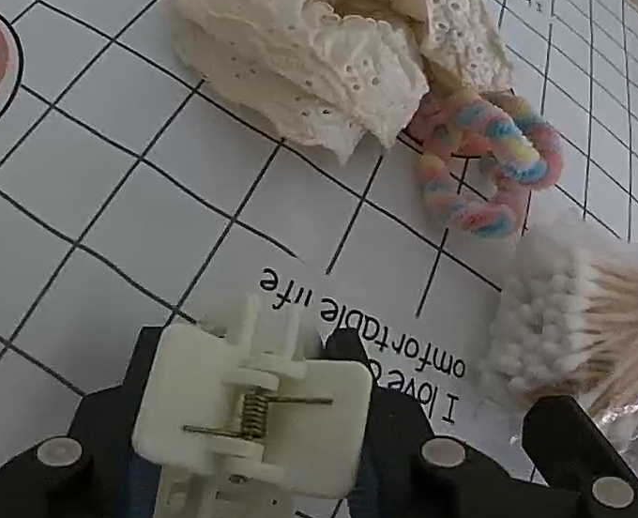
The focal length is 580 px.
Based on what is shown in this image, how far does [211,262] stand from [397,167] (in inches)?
2.73

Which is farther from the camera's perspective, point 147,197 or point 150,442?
point 147,197

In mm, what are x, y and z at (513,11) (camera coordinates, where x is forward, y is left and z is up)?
(248, -97, 115)

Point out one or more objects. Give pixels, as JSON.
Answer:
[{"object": "cream lace scrunchie", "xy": [322, 50]}, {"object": "pastel rainbow hair tie", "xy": [489, 164]}]

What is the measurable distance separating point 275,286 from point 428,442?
0.231 ft

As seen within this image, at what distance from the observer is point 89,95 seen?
14.3 cm

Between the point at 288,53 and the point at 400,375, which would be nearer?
the point at 288,53

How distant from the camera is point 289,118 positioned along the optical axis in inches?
5.41

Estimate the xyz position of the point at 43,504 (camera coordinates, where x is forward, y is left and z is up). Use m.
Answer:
(0.066, 0.036, -0.034)

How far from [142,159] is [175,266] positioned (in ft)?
0.101

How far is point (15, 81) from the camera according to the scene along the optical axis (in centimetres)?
13.6

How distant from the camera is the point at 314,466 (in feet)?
0.290

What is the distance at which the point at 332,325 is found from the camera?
5.91 inches

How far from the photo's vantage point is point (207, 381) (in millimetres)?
91

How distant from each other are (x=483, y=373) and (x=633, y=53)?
0.809 feet

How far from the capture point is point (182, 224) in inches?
5.60

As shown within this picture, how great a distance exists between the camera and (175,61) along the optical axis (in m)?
0.159

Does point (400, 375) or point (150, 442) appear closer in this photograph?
point (150, 442)
